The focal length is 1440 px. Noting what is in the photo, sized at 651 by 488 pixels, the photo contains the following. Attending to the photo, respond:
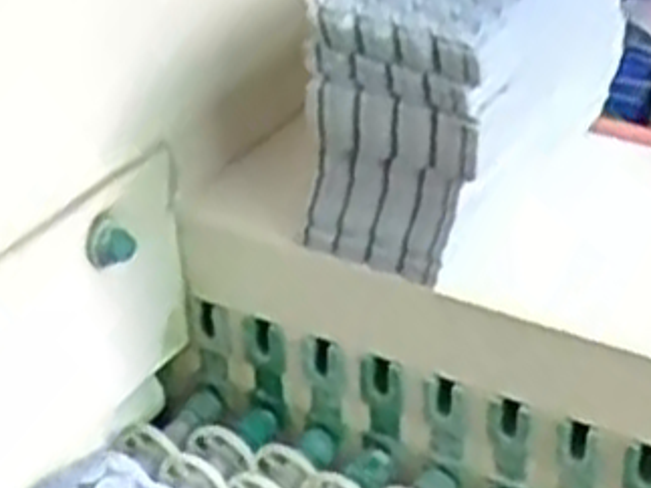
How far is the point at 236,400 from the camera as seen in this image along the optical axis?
0.789 m

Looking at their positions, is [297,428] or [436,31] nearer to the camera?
[436,31]

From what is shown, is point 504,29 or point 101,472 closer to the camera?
point 504,29

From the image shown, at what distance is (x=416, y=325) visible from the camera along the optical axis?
27.47 inches

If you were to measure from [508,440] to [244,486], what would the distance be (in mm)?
134

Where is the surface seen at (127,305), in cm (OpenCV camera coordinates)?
(-9.6, 3.0, 71.1)

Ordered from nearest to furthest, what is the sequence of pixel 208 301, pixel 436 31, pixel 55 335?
pixel 436 31
pixel 55 335
pixel 208 301

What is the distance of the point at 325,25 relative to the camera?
63.9 cm

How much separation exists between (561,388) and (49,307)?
0.242 m

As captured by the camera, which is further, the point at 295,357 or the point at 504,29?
the point at 295,357

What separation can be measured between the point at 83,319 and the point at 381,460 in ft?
0.553

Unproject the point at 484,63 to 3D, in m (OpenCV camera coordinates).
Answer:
(0.068, -0.078, 0.619)

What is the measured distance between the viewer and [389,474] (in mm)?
741

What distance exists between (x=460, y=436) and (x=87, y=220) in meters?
0.209

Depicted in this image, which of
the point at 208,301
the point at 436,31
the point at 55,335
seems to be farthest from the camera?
the point at 208,301

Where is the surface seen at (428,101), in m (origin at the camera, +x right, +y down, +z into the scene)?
(0.045, -0.062, 0.628)

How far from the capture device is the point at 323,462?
76.1 centimetres

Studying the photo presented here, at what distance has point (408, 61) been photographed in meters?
0.623

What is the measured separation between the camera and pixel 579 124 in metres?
0.804

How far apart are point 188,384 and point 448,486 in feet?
0.512

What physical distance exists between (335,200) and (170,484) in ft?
0.536

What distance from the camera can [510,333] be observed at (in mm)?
668

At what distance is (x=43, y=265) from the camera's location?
68.1 centimetres
